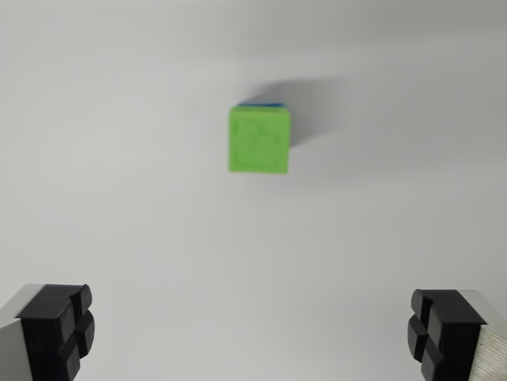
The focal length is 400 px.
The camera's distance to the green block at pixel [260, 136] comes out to 356 millimetres.
